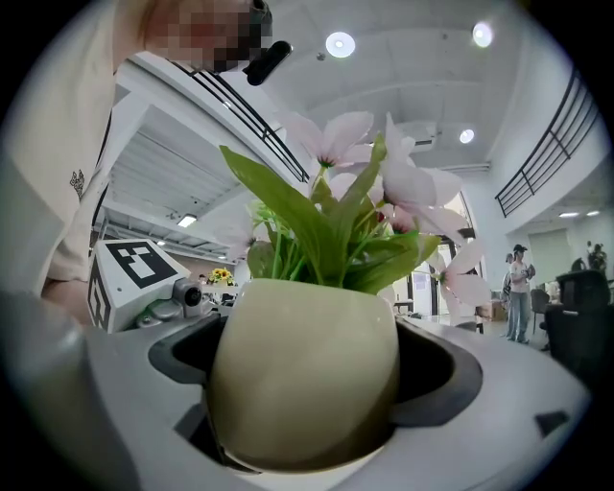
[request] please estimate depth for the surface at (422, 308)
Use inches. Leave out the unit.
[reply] 133.3
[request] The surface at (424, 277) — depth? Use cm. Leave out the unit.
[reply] 364.4
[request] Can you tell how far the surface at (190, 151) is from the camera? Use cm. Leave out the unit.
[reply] 126.3
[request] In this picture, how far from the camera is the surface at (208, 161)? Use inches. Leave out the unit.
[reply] 58.1
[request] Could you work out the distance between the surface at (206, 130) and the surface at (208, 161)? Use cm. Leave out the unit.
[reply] 58.3
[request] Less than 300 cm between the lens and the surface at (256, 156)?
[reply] yes
